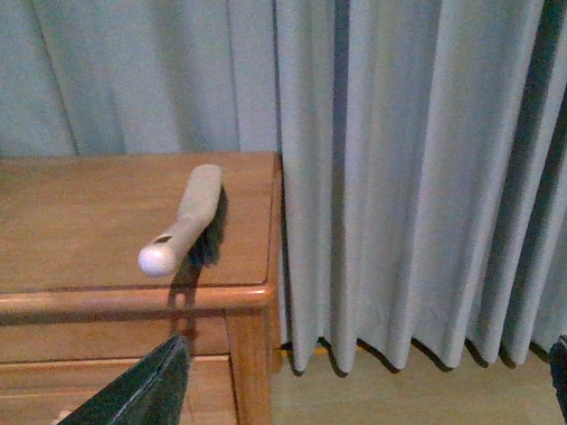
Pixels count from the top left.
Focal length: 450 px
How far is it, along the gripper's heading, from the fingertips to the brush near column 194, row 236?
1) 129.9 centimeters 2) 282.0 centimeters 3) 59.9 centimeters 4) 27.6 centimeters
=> 4
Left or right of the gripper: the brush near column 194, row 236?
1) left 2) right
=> 1
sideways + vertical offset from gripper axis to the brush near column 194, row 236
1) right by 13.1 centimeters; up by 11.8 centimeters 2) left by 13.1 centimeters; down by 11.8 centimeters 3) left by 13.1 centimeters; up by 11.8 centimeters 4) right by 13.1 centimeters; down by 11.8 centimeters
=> 2
